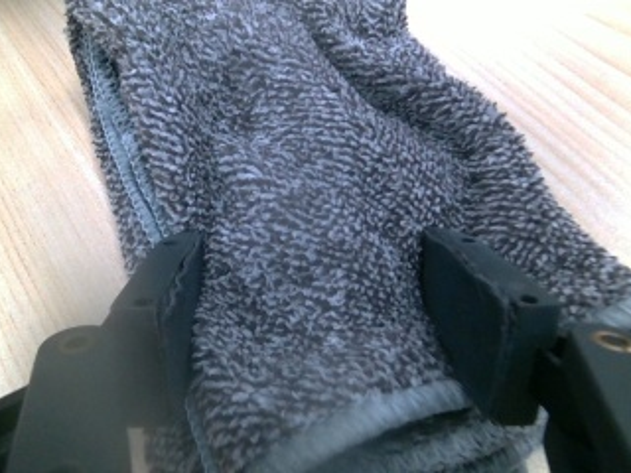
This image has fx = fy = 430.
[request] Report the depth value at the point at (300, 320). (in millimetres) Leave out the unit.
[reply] 80
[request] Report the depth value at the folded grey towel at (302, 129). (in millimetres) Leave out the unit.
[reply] 101
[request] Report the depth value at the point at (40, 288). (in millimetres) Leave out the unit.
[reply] 108
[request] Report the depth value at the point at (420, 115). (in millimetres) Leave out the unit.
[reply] 109
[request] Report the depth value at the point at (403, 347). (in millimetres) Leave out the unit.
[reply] 79
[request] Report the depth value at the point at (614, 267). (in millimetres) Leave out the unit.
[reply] 89
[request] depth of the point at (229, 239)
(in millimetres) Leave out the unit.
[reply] 89
